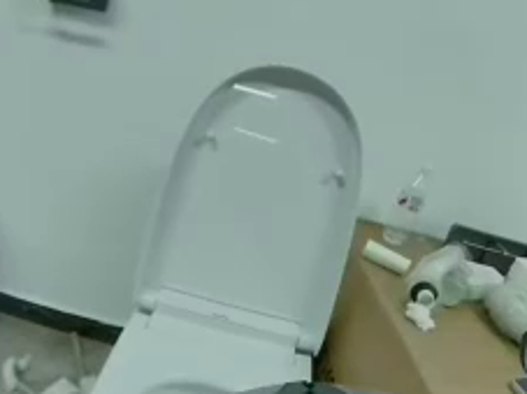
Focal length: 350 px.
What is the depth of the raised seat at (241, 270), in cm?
69.5
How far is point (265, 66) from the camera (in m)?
0.61
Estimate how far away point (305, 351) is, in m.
0.69
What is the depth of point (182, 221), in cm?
66.5
